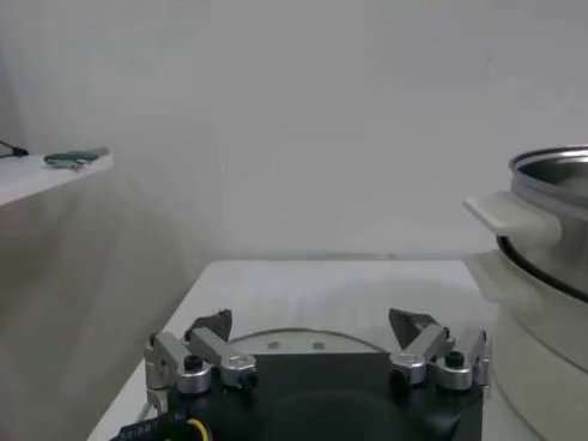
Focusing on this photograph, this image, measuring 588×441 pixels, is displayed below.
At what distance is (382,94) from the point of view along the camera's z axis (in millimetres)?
620

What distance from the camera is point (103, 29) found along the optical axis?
0.646 m

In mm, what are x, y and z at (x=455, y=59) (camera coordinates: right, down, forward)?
(243, -241, 591)

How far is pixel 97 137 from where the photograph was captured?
700 millimetres

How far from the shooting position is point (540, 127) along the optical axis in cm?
60.4

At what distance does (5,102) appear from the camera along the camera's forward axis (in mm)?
703

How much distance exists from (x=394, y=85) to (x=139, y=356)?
72.4 centimetres

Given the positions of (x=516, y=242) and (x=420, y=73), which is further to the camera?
(x=420, y=73)

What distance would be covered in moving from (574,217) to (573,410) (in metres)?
0.146

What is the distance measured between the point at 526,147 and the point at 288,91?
38.6cm

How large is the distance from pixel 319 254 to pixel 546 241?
1.487ft

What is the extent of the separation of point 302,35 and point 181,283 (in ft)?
1.618

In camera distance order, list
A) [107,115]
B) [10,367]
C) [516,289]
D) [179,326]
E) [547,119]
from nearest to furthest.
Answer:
[516,289] < [179,326] < [547,119] < [107,115] < [10,367]

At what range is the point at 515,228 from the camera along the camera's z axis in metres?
0.284

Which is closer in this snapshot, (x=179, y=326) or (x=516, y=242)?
(x=516, y=242)

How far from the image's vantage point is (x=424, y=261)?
0.674m

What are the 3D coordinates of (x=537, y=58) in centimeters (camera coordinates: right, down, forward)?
(35.6, -23.7, 57.6)

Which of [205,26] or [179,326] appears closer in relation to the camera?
[179,326]

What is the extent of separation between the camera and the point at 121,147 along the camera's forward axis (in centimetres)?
70.0

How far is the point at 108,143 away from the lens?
700 mm

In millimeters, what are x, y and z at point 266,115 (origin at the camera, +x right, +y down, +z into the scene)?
(-46, -173, 652)

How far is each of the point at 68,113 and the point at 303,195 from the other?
44.3cm

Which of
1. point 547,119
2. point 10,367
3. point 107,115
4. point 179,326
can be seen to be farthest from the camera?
point 10,367
